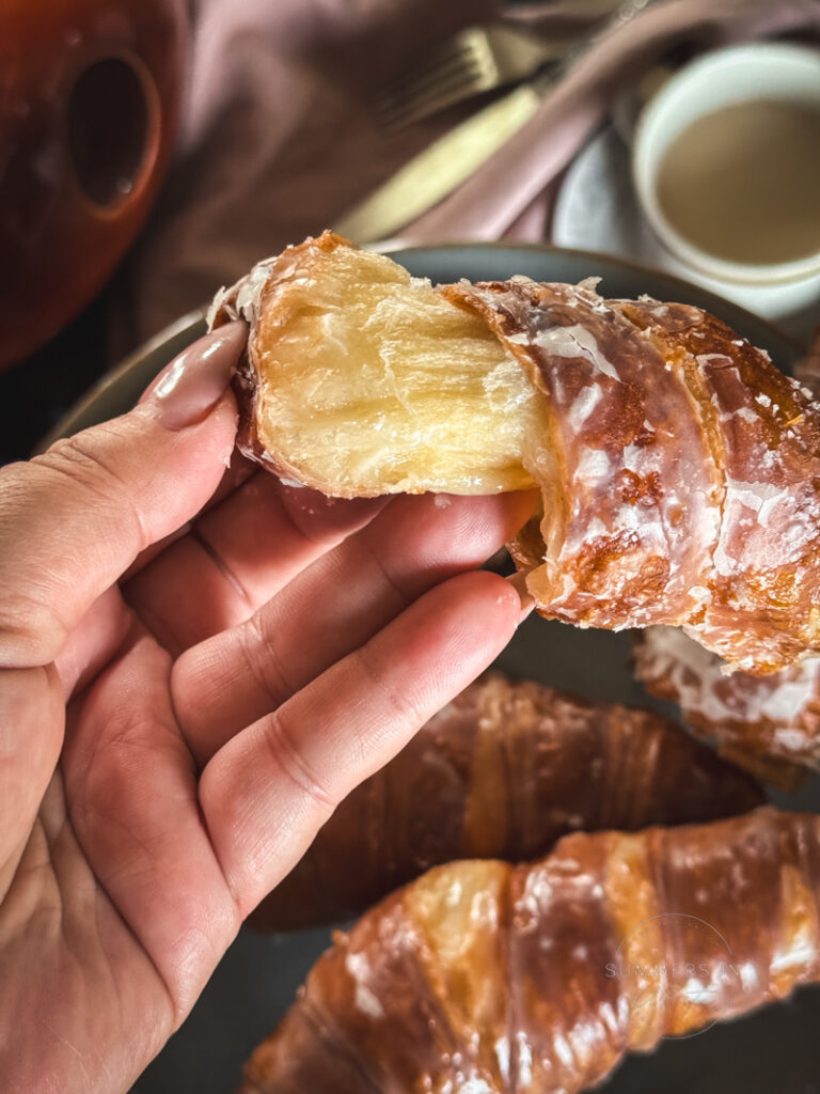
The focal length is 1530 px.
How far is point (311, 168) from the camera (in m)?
0.457
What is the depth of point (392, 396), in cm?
31.0
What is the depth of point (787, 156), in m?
0.431
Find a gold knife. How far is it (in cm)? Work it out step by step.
Position in the image: (441, 167)
Edge pixels: (349, 238), (552, 81)
Apparent size = √((552 - 349)² + (238 - 81)²) = 257 px
Real size ≈ 7.5 cm
Distance = focal length · real size / apparent size = 1530 · 7.5 / 257 = 44.6 cm
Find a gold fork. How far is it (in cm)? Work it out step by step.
Position in the image: (466, 72)
Edge pixels: (376, 106), (576, 36)
Apparent size = √((576 - 376)² + (106 - 36)²) = 212 px
Real size ≈ 6.2 cm
Distance = focal length · real size / apparent size = 1530 · 6.2 / 212 = 44.7 cm
